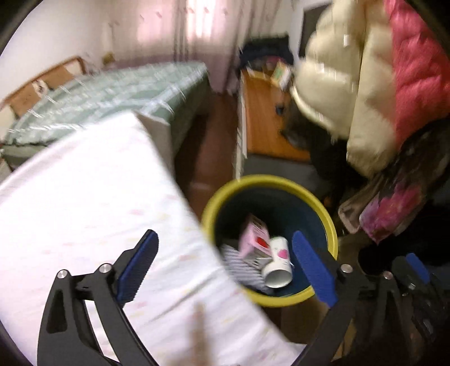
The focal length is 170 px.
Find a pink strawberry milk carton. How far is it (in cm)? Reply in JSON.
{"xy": [254, 238], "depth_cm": 31.3}
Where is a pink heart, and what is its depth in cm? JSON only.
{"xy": [282, 254], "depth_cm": 30.1}
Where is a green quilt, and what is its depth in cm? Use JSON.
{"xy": [112, 93], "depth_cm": 102.0}
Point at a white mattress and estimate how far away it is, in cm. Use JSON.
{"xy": [93, 203], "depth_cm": 20.1}
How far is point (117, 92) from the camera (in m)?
1.023
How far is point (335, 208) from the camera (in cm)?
49.5
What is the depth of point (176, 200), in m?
0.224
